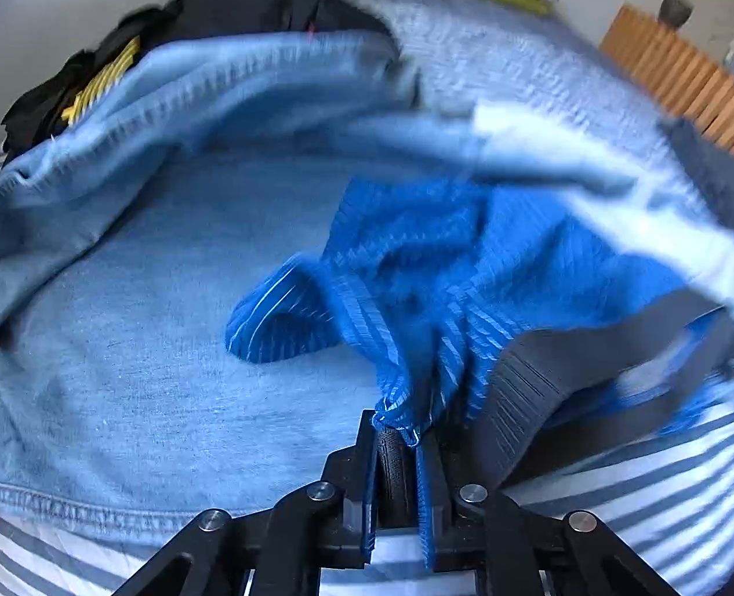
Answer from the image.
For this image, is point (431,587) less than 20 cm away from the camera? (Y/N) Y
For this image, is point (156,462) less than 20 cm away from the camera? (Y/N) Y
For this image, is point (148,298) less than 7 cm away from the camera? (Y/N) N
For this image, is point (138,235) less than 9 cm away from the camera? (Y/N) N
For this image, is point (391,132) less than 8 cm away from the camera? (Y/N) N
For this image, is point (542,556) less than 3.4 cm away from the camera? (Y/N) N
